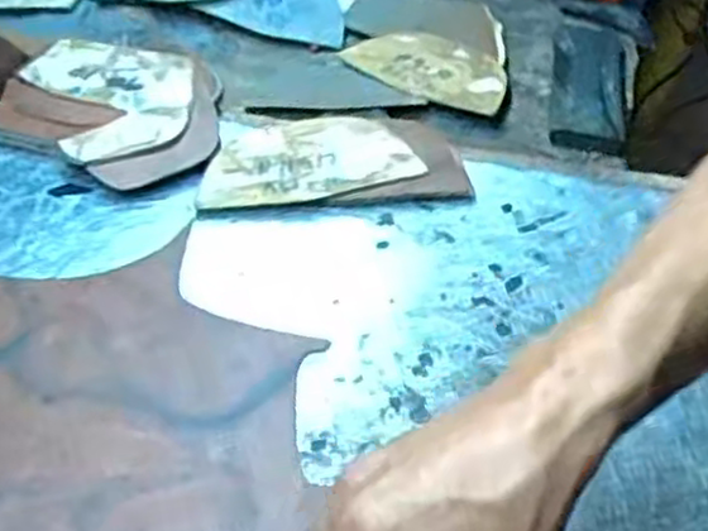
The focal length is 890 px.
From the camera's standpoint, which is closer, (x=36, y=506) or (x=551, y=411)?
(x=551, y=411)

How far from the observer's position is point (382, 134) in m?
0.594

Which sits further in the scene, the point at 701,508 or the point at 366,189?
the point at 366,189

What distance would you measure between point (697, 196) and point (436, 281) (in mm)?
195

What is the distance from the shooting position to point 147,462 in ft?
1.445

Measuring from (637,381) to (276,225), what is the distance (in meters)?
0.295

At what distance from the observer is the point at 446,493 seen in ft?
1.016

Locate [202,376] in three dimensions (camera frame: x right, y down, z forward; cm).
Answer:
(-8.2, 6.0, 47.8)

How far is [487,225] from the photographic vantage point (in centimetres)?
55.4

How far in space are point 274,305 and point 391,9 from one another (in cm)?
36.6

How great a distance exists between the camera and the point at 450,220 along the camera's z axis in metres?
0.558

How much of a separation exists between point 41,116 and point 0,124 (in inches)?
1.16

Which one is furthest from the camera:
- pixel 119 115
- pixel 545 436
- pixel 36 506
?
pixel 119 115

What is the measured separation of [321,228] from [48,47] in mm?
270

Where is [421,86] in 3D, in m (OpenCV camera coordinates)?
(0.052, -0.137, 0.685)

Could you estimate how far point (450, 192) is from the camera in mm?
570

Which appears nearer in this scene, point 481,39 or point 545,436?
point 545,436

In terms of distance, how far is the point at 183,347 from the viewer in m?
0.492

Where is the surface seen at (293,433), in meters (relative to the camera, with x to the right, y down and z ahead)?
(-0.031, 0.086, 0.454)

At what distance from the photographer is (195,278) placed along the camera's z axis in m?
0.525

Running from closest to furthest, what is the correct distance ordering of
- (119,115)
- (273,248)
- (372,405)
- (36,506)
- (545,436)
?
1. (545,436)
2. (36,506)
3. (372,405)
4. (273,248)
5. (119,115)

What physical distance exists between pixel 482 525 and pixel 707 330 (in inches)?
4.30

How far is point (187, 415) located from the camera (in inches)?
18.17
